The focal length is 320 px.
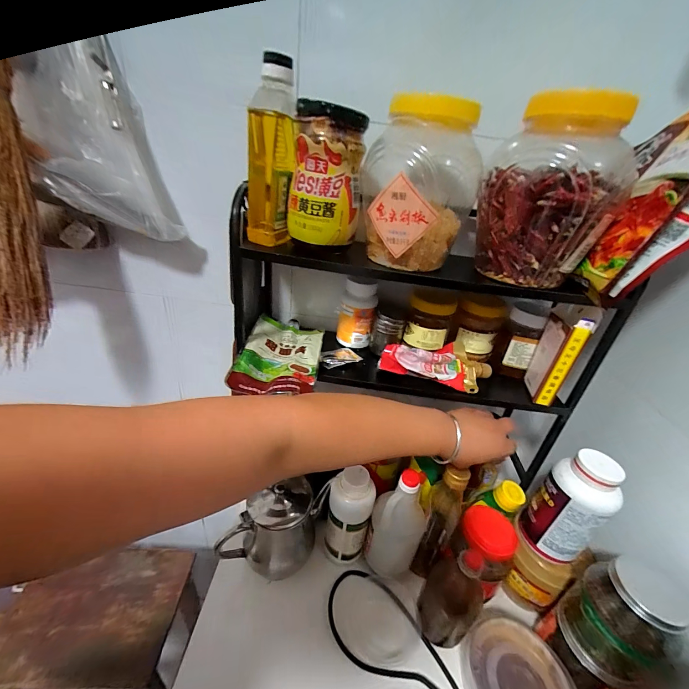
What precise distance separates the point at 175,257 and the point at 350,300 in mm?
303

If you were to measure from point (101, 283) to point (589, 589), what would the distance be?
893 mm

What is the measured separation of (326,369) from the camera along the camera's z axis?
474 mm

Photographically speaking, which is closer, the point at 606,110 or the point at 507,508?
the point at 606,110

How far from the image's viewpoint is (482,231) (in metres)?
0.391

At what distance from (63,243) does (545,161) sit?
0.673 m

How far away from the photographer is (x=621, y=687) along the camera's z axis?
1.236 feet

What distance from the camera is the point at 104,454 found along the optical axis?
0.191 metres

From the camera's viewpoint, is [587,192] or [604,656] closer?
[587,192]

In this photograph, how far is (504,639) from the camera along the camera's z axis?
440 mm

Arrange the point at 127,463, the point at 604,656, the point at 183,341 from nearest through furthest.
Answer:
1. the point at 127,463
2. the point at 604,656
3. the point at 183,341

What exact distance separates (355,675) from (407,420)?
1.261 ft

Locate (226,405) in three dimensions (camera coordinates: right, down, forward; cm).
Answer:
(-10.2, 5.3, 27.3)

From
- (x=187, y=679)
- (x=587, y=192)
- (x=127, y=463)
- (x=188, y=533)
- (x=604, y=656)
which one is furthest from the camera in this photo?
(x=188, y=533)

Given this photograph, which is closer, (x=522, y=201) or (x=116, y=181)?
(x=522, y=201)

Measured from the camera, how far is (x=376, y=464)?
1.937 feet

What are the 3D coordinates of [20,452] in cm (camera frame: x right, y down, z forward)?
(-17.5, 5.9, 17.0)

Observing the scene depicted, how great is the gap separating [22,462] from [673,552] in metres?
0.696

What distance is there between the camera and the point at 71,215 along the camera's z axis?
19.11 inches

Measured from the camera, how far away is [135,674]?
2.087ft

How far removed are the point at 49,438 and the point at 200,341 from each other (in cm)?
48.5

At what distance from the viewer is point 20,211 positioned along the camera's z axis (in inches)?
16.10

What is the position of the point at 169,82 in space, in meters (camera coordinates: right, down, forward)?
(-0.236, -0.353, 0.424)
